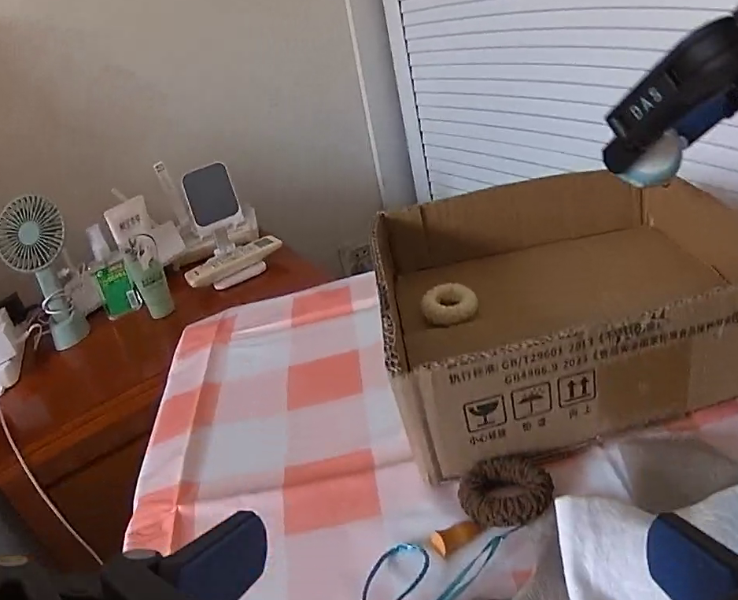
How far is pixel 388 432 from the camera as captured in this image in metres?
0.354

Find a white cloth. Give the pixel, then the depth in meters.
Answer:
(609, 574), 0.192 meters

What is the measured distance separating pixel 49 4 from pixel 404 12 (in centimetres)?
60.2

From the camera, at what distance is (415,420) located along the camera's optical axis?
0.917ft

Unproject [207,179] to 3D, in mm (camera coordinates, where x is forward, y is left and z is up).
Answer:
(755, 218, 164)

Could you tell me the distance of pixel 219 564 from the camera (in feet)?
0.362

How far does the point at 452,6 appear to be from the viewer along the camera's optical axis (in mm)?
832

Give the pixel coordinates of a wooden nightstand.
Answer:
(94,377)

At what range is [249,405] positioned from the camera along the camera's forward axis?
1.347 ft

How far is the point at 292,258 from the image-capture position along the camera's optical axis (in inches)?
31.51

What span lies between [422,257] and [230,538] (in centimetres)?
40.5

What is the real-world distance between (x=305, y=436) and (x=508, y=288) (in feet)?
0.642

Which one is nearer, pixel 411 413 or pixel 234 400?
pixel 411 413

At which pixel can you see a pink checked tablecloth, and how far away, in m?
(274, 416), 0.394 m

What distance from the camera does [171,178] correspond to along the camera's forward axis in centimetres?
94.7

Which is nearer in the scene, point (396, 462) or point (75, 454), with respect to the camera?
point (396, 462)

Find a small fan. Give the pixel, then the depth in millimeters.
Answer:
(31,243), 690 millimeters

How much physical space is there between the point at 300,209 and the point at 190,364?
63.7cm

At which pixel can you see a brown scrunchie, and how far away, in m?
[506,491], 0.282 m

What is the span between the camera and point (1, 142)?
2.557 feet

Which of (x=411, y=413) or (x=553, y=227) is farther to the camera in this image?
(x=553, y=227)

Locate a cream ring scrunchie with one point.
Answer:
(451,305)

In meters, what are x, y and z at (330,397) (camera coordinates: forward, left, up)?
(0.400, 0.027, -0.066)
